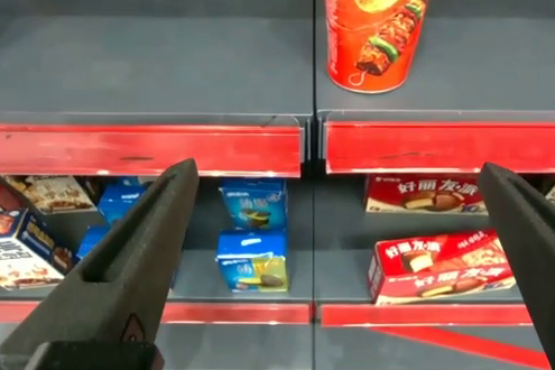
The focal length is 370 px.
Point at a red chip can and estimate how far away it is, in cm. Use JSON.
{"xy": [378, 33], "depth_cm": 25.6}
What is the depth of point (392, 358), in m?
0.83
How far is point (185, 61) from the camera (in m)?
0.32
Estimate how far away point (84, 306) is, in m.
0.07
